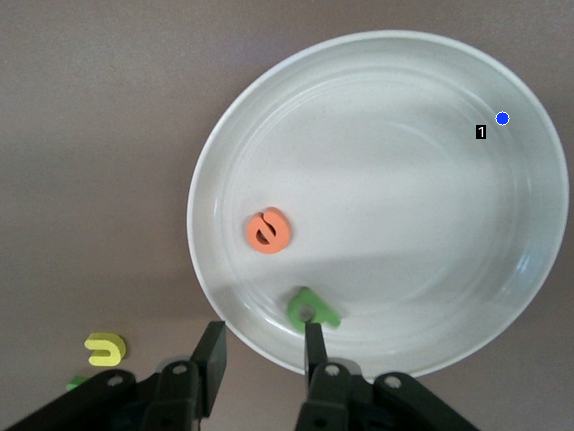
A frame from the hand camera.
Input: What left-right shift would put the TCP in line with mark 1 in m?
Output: 0.117 m right
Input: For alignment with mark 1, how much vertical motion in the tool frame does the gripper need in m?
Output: 0.107 m up
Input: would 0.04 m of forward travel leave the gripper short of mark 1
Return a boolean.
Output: false
